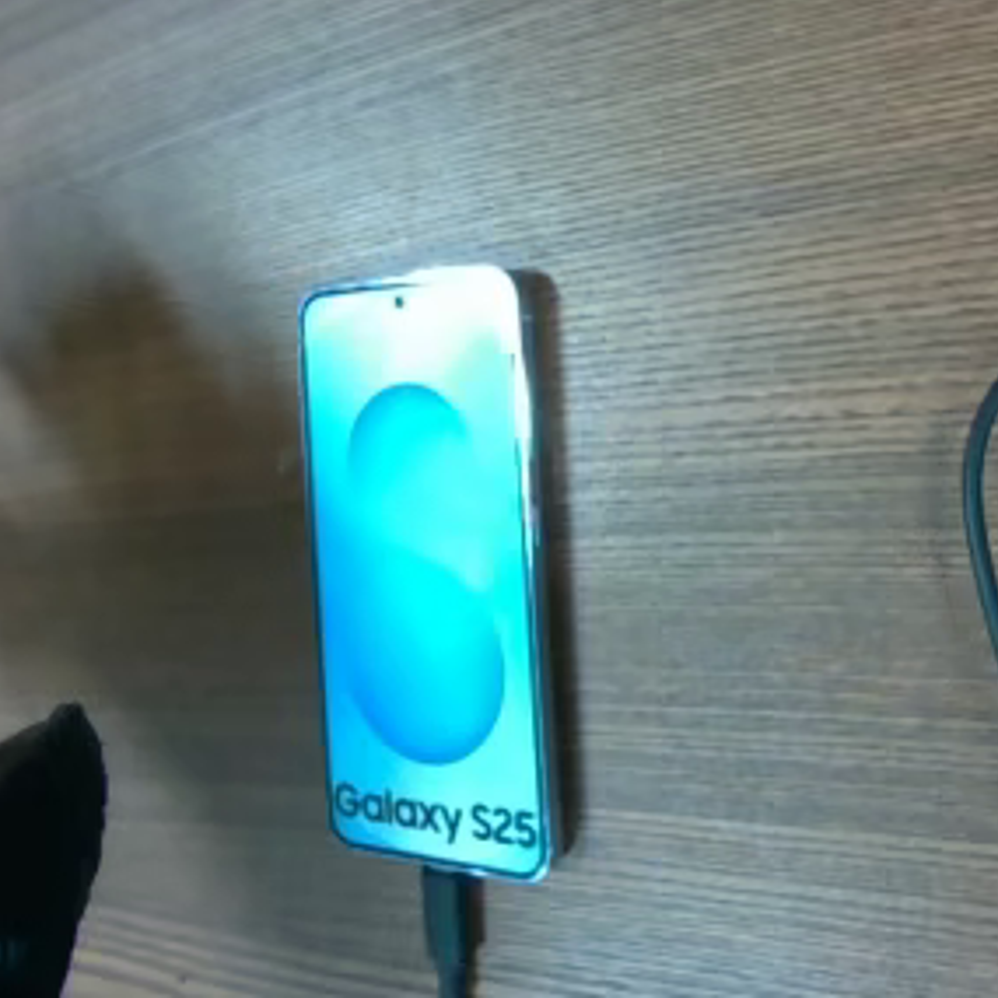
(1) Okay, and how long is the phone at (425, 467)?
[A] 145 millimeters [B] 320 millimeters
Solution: [A]
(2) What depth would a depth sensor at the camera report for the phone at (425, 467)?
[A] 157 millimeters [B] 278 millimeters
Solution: [B]
